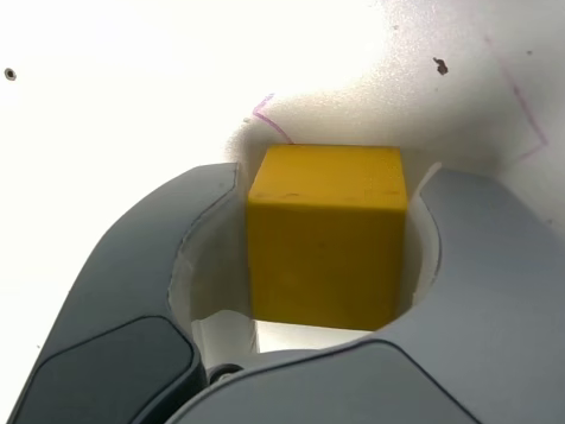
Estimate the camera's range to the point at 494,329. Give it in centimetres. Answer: 6.6 centimetres.
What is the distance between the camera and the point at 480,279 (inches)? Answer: 2.9 inches.
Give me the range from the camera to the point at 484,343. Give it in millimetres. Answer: 64 millimetres.
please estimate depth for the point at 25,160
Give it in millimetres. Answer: 168 millimetres.
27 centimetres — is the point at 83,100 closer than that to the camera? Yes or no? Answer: Yes.
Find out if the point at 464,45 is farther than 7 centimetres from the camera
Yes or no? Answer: Yes.
